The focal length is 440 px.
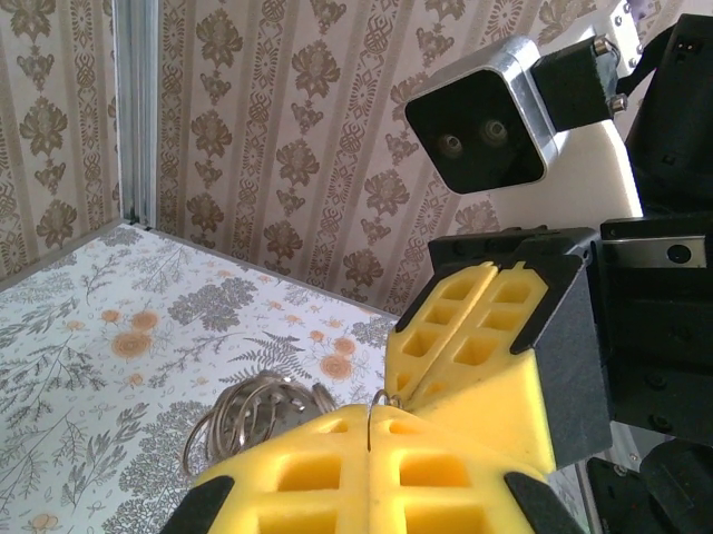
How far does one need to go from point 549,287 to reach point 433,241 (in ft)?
0.233

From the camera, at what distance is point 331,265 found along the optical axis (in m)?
0.726

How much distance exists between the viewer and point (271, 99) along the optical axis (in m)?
0.614

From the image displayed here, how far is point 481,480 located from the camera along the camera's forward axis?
0.062 metres

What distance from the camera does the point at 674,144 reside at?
170mm

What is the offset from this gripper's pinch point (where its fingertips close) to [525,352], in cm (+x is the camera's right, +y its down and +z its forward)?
(3.9, -1.4, 1.2)

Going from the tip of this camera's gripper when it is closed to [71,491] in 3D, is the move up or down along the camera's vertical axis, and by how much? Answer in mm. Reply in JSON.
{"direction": "down", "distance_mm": 149}

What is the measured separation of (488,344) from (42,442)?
42.9cm

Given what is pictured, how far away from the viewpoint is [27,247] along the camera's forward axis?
0.565m

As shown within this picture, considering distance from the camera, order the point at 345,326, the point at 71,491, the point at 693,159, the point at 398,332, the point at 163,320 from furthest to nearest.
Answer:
the point at 345,326
the point at 163,320
the point at 71,491
the point at 693,159
the point at 398,332

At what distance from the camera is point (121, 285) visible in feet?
1.855

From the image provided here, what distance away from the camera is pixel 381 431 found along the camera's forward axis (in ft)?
0.253

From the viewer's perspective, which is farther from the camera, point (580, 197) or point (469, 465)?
point (580, 197)

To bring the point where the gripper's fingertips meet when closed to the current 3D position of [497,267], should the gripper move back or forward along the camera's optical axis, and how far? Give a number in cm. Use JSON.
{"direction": "forward", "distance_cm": 4.7}

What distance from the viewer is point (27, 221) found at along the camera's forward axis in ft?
1.811

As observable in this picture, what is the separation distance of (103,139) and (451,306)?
674 mm

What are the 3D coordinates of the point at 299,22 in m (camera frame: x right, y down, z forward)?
(-0.079, -0.318, 0.559)

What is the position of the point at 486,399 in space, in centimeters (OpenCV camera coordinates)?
(3.1, 3.3, 10.6)

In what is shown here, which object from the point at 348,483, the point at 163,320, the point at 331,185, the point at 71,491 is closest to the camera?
the point at 348,483

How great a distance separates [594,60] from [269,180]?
600 mm

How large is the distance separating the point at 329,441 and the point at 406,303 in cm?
65.9

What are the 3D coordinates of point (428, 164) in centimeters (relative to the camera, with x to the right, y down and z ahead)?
(9.6, -14.6, 60.9)

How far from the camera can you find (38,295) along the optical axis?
20.24 inches

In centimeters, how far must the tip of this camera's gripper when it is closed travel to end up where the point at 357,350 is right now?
48.8

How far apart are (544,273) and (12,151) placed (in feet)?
1.994

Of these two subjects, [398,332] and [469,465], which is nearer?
[469,465]
